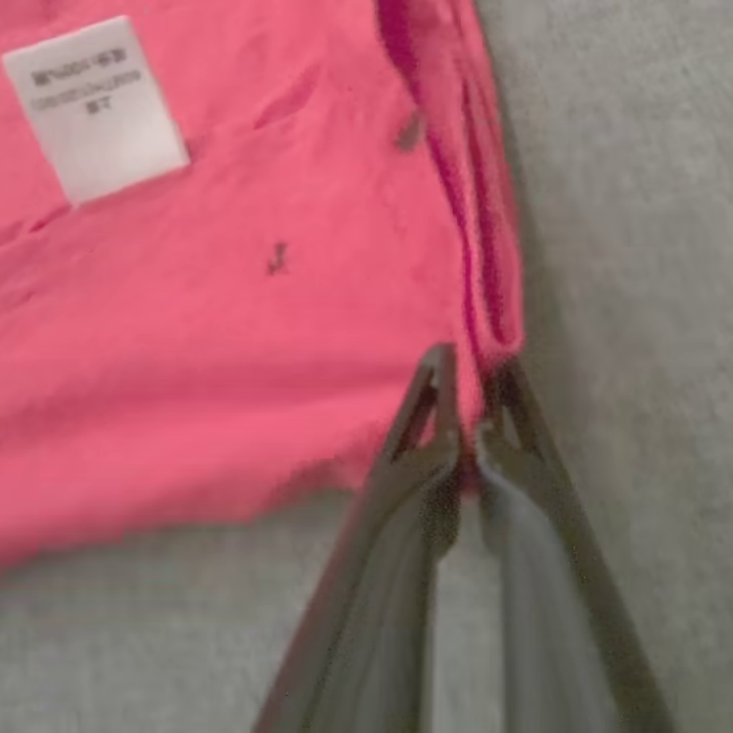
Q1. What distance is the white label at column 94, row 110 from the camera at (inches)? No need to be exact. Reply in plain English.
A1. The white label at column 94, row 110 lies at roughly 5 in from the camera.

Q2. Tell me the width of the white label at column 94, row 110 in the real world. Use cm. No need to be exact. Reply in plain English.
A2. Side to side, the width of the white label at column 94, row 110 is about 3 cm.

